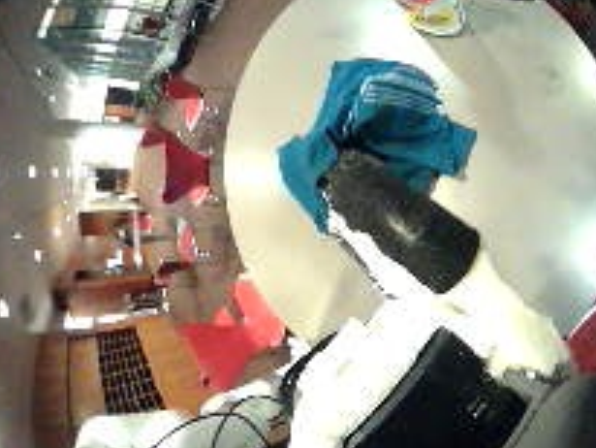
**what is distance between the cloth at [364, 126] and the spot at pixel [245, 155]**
44.7 centimeters

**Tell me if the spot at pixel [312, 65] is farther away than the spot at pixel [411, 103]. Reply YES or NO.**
YES

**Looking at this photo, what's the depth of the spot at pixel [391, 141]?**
28.3 centimeters

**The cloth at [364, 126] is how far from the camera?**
25.9 centimeters

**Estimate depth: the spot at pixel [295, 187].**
44.6 centimeters

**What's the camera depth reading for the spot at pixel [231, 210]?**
69.0 centimeters

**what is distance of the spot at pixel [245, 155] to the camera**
63.0 centimeters

